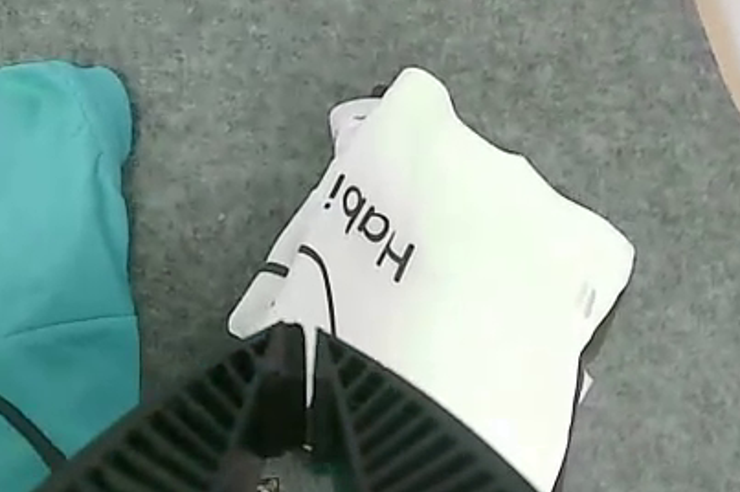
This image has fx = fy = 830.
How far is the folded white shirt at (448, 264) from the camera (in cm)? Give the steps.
Real span ≈ 13.9 cm
Edges: (311, 193), (592, 340)
Span in pixels = √((592 - 311)² + (340 - 193)²) = 317 px
Depth = focal length · real span / span in pixels = 830 · 13.9 / 317 = 36.4 cm
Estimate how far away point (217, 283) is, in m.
0.361
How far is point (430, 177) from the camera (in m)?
0.364
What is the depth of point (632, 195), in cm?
45.4
